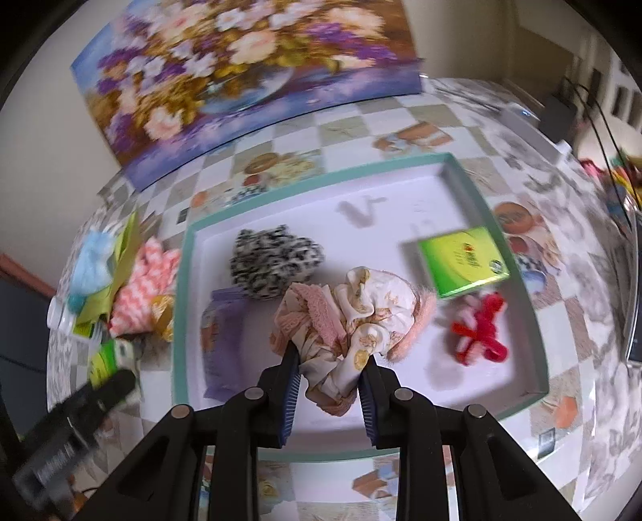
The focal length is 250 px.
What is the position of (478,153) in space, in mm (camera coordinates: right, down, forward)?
(184, -155, 224)

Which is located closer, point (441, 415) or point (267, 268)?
point (441, 415)

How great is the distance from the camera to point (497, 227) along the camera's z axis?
15.9 centimetres

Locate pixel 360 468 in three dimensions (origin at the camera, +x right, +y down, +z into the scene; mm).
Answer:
(27, 141, 146)

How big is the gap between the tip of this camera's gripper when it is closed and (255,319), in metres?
0.104

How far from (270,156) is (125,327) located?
0.285 metres

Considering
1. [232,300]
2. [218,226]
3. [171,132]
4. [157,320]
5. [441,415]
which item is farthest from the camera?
[171,132]

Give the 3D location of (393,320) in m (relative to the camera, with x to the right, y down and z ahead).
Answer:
(0.030, 0.017, 0.107)

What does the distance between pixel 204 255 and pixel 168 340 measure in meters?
0.105

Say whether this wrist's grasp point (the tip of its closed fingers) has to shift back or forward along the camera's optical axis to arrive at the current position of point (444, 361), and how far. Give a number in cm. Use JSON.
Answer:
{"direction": "forward", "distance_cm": 3.2}

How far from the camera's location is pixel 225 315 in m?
0.176

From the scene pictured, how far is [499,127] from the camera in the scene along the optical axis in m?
0.233

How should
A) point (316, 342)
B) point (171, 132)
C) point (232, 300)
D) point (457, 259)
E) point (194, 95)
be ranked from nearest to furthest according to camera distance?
point (316, 342)
point (457, 259)
point (232, 300)
point (194, 95)
point (171, 132)

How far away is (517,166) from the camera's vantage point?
20.6 centimetres

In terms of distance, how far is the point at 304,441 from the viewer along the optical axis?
0.163m

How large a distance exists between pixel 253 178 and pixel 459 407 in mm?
331

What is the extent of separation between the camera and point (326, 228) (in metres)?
0.229

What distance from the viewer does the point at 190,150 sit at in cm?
35.3

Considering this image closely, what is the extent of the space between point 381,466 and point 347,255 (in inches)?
6.98

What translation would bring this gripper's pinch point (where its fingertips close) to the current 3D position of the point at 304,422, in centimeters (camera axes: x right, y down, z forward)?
(-1.7, 7.2, 4.0)

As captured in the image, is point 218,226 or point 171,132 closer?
point 218,226

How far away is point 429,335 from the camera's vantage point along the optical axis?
6.75 inches

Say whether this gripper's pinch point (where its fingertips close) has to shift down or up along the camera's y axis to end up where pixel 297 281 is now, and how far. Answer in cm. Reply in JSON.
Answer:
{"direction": "up", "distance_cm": 3.7}

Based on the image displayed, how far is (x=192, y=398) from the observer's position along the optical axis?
0.187 metres

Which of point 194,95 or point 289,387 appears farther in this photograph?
point 194,95

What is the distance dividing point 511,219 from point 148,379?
434mm

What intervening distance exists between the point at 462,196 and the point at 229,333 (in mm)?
242
